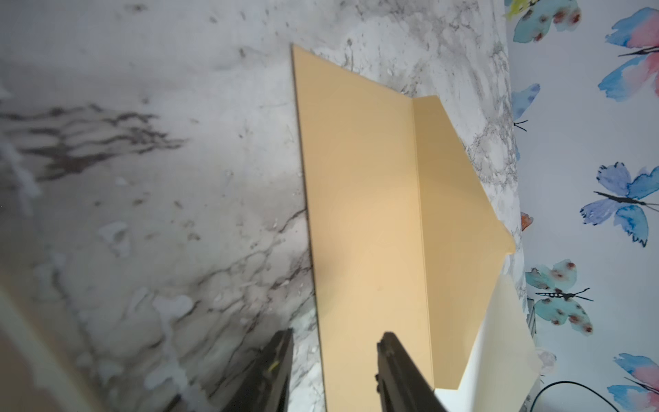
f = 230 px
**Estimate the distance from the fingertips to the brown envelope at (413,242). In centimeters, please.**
approximately 10.8 centimeters

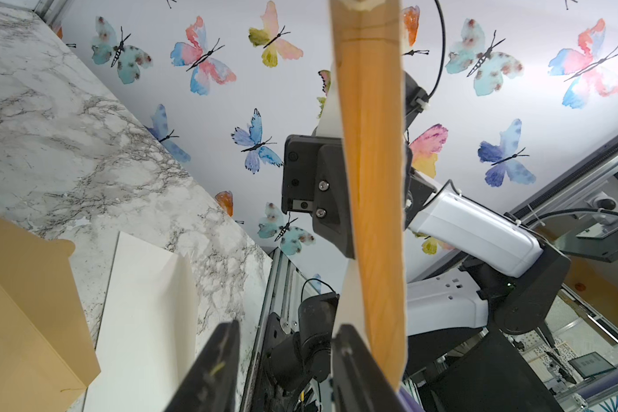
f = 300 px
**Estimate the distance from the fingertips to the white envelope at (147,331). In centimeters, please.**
approximately 35.4 centimeters

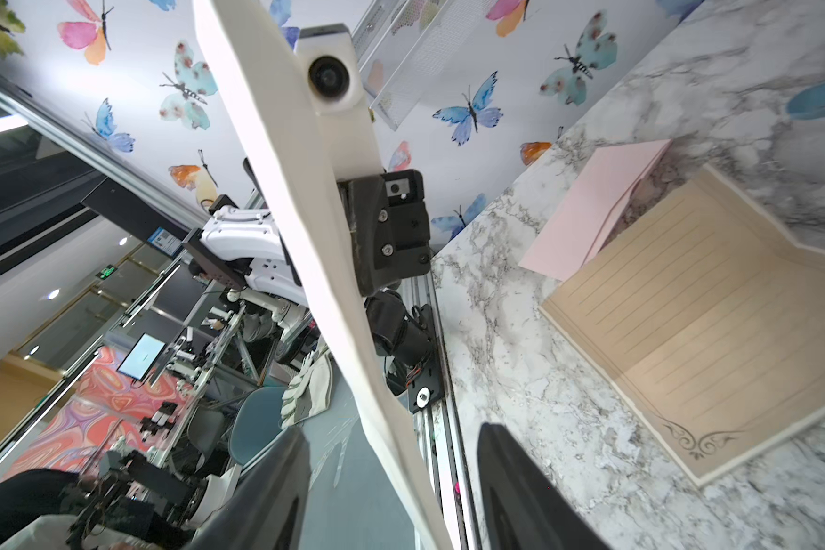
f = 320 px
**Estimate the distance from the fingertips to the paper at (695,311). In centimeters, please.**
approximately 34.7 centimeters

